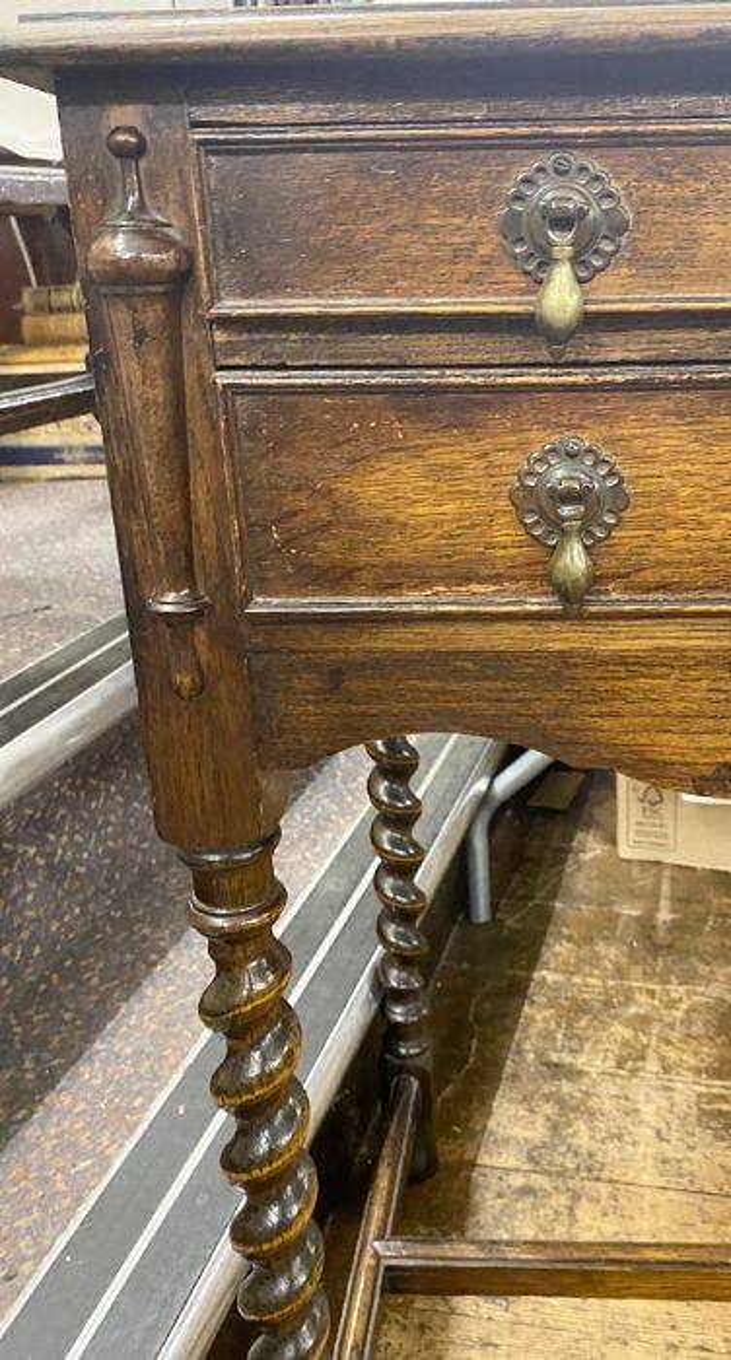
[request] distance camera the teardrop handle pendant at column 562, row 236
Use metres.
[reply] Approx. 0.722 metres.
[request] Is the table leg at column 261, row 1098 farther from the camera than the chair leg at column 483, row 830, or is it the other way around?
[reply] The chair leg.
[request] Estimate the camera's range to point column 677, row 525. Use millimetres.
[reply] Approx. 755 millimetres.
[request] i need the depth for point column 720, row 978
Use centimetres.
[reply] Approx. 144.6 centimetres.
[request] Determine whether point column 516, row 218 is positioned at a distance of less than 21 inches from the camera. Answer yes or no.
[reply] No.
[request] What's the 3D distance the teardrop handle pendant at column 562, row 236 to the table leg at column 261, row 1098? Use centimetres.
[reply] Approx. 40.1 centimetres.
